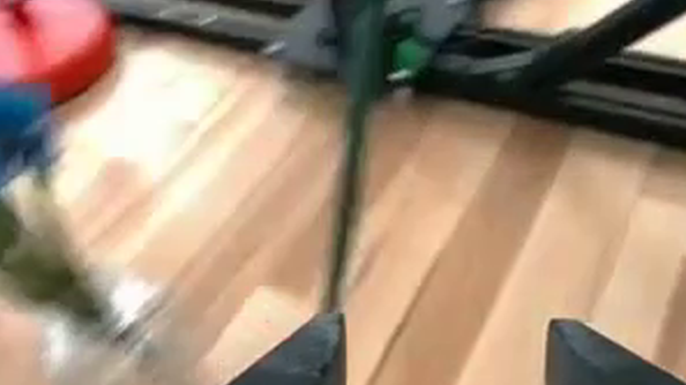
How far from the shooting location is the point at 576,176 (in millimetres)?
482

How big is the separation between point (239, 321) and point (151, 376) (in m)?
0.140

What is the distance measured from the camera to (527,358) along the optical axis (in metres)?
0.387

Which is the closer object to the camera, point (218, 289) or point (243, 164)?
point (218, 289)

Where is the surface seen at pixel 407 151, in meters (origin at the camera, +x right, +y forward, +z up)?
(0.046, 0.523, 0.028)

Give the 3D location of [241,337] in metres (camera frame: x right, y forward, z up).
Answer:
(-0.057, 0.423, -0.082)

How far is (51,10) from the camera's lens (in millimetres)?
663

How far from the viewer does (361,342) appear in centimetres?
40.9

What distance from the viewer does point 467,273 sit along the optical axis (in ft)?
1.428

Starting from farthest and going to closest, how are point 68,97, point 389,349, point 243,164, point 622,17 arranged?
point 68,97 > point 243,164 > point 622,17 > point 389,349

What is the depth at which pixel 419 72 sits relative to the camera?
1.821 ft

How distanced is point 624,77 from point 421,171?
0.542 feet

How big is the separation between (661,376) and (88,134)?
555 millimetres

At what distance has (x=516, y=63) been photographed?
1.709ft

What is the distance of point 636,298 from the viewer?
406mm

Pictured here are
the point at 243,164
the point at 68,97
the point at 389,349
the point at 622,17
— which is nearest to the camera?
the point at 389,349

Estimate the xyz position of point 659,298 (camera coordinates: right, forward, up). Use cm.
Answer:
(17.7, 40.4, -5.9)

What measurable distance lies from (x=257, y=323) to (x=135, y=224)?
127 mm

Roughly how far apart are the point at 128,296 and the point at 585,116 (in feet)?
1.137

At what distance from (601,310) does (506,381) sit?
0.232 ft

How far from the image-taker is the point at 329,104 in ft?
1.883

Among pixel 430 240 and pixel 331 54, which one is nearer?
pixel 430 240
